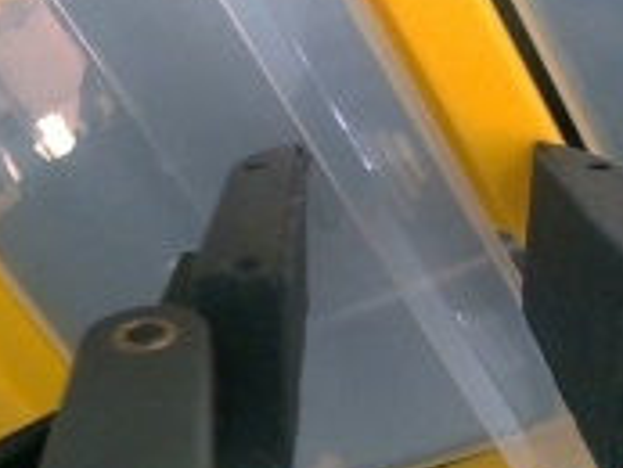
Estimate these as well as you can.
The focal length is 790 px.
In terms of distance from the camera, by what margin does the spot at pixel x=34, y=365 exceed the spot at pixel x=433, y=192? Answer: 1.6 inches
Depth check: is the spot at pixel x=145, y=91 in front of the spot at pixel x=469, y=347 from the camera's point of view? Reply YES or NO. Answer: NO
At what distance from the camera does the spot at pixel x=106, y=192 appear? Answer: 5.1 inches
